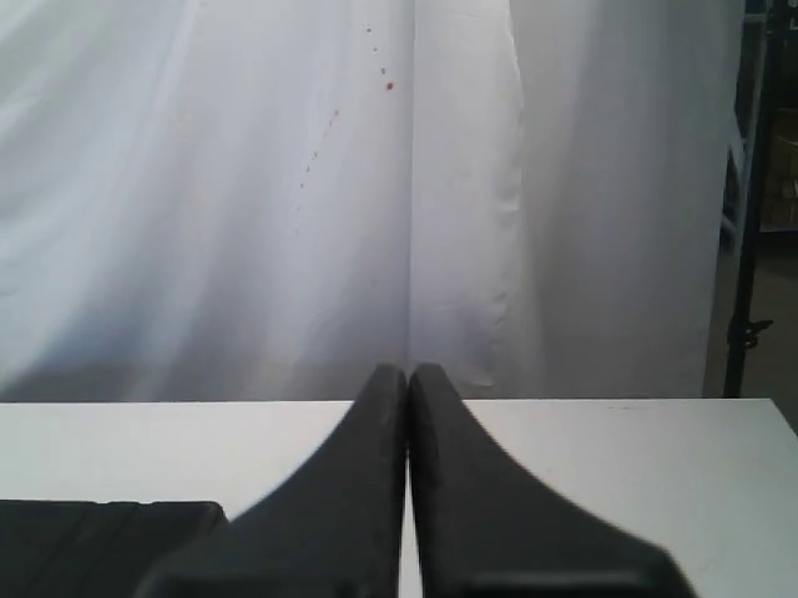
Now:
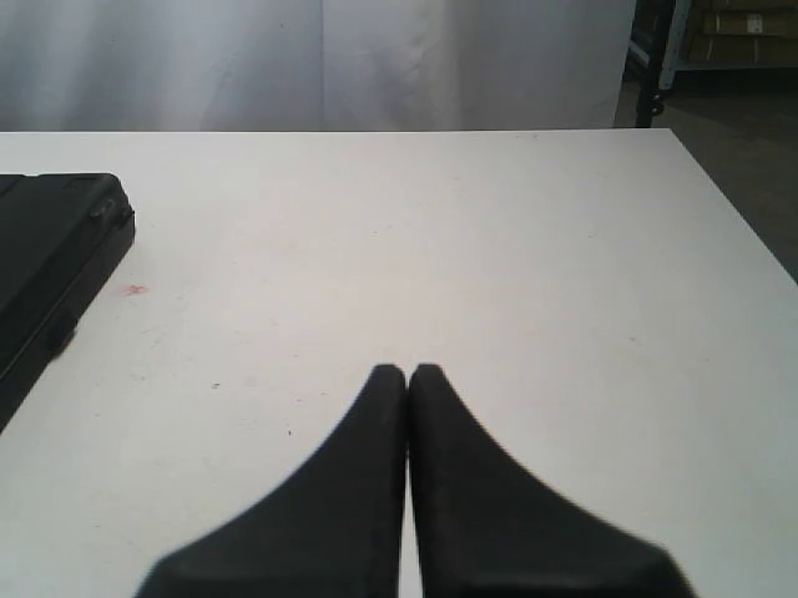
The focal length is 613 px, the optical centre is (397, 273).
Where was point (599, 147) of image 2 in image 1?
[698, 430]
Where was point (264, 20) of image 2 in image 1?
[356, 281]
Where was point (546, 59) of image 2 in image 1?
[629, 302]
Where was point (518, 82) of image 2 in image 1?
[601, 325]
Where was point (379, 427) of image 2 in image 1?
on the gripper
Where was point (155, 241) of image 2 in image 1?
hidden
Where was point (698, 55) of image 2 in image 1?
[780, 219]
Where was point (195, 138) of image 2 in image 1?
[291, 412]
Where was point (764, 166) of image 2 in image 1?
out of view
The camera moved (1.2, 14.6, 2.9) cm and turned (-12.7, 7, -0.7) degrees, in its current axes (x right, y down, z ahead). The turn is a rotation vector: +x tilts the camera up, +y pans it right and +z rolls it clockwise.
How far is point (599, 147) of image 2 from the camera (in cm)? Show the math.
Same point in image 1: (698, 430)
Lens distortion: small
Corrected for the turn = (698, 430) rotated by (12.7, -7, 0.7) degrees = (601, 289)
Disparity in y = 289 - 147 = 142 px
Pixels from centre = 289 - 273 = 16 px
Depth = (focal length · move down - pixels from centre · move ahead) / disparity = (613 · 14.6 - 16 · 2.9) / 142 = (8949.8 - 46.4) / 142 = 8903.4 / 142 = 62.7 cm
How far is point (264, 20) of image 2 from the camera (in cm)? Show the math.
Same point in image 1: (356, 281)
Lens distortion: small
Corrected for the turn = (356, 281) rotated by (12.7, -7, 0.7) degrees = (278, 141)
Disparity in y = 141 - 20 = 121 px
Pixels from centre = 141 - 273 = -132 px
Depth = (focal length · move down - pixels from centre · move ahead) / disparity = (613 · 14.6 - (-132) · 2.9) / 121 = (8949.8 - (-382.8)) / 121 = 9332.6 / 121 = 77.1 cm
